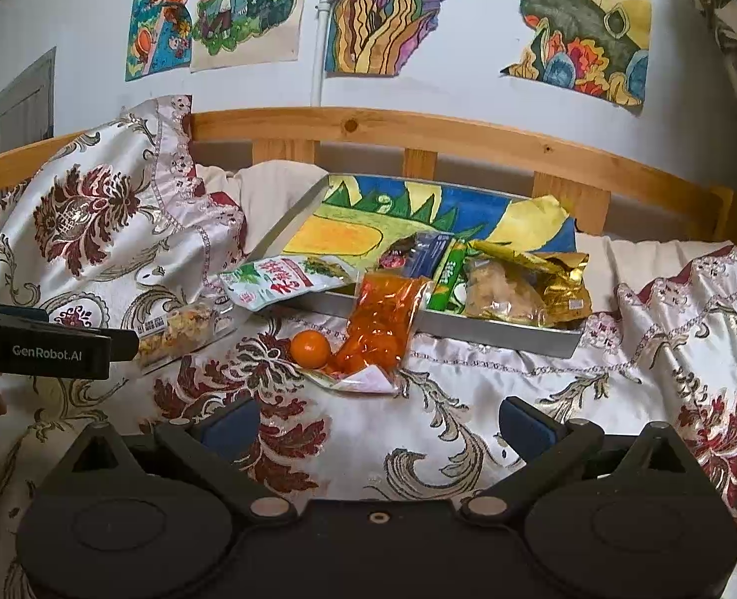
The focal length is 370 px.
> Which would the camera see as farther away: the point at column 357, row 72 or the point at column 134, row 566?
The point at column 357, row 72.
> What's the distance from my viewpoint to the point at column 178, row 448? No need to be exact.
~3 inches.
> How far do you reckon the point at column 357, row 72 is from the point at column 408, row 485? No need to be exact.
~23 inches.
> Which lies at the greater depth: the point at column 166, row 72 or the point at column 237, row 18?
The point at column 166, row 72.
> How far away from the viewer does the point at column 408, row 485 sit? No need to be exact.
~8 inches.
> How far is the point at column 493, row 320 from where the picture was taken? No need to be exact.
~12 inches.
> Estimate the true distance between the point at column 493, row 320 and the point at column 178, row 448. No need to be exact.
~11 inches.
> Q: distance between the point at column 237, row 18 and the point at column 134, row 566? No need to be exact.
~31 inches.
